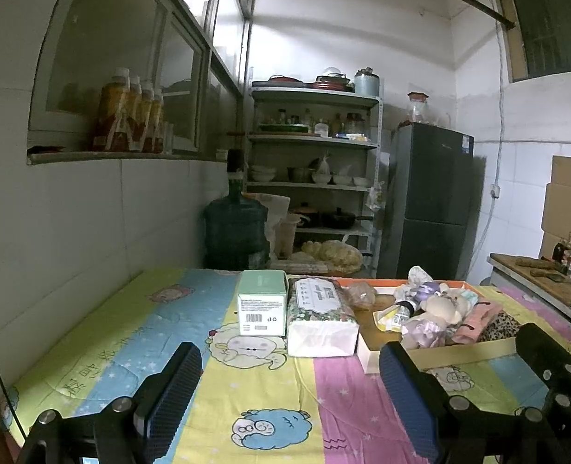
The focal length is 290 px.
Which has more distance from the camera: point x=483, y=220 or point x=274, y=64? point x=274, y=64
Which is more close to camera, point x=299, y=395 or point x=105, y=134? point x=299, y=395
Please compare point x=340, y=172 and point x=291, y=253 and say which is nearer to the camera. point x=291, y=253
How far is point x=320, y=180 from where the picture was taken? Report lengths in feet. 6.9 ft
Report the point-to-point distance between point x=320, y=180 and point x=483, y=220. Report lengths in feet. 4.5 ft
